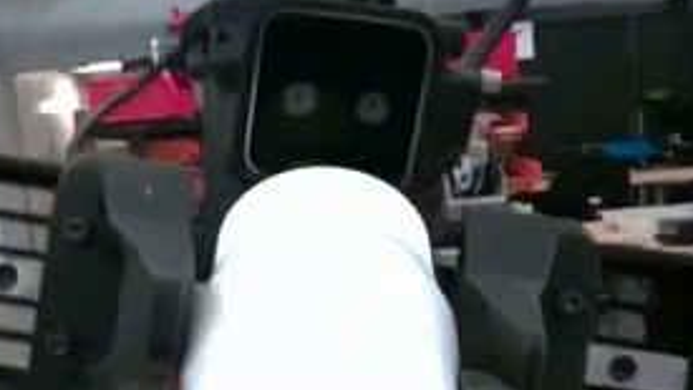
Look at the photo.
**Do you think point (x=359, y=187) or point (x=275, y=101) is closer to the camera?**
point (x=359, y=187)

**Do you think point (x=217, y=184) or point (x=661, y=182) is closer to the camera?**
point (x=217, y=184)

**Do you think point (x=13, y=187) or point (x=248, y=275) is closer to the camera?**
point (x=248, y=275)

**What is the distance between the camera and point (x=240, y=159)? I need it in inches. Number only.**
8.7

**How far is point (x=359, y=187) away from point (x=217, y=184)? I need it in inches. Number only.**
3.5

